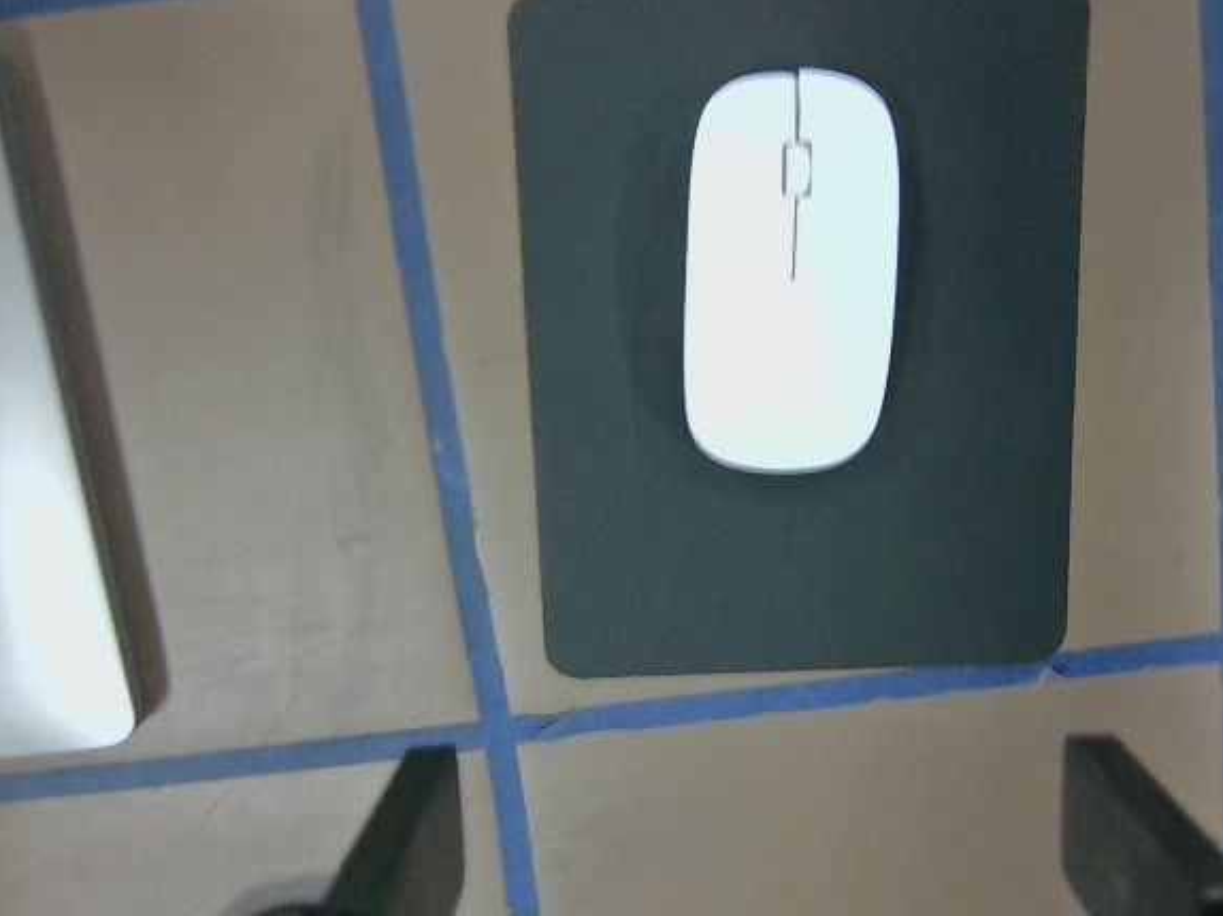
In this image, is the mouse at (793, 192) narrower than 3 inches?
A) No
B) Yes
B
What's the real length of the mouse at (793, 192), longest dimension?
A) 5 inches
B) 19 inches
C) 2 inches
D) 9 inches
A
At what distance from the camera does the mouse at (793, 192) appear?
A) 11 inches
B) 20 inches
A
